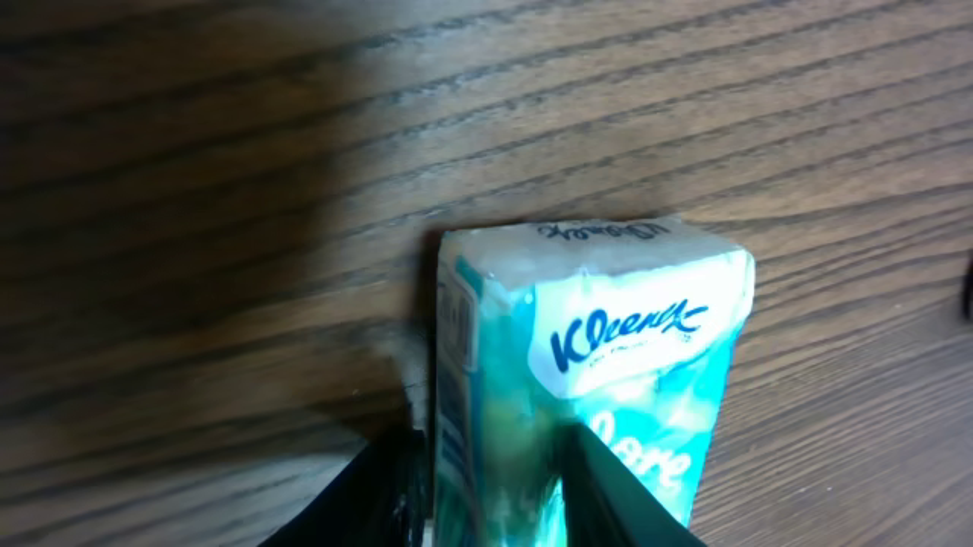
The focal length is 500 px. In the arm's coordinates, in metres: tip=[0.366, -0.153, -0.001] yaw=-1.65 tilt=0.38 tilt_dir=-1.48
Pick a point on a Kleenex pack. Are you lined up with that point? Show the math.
Kleenex pack: pixel (593, 309)
Spot straight below the gripper: (483, 449)
Error right in the picture: about 0.012 m
Error up in the picture: about 0.035 m
Picture right, in the arm's axes = (cos(yaw), sin(yaw)) = (cos(-1.65), sin(-1.65)) = (-0.079, -0.997)
Picture up, in the arm's axes = (-sin(yaw), cos(yaw)) = (0.997, -0.079)
Move = error right * picture right + error up * picture up = 0.012 * (-0.079, -0.997) + 0.035 * (0.997, -0.079) = (0.034, -0.015) m
Goal = tip + move = (0.366, -0.153) + (0.034, -0.015) = (0.400, -0.168) m
Length of the move = sqrt(0.034^2 + (-0.015)^2) = 0.037 m
Lined up (within 0.02 m)? 0.037 >= 0.02, so no
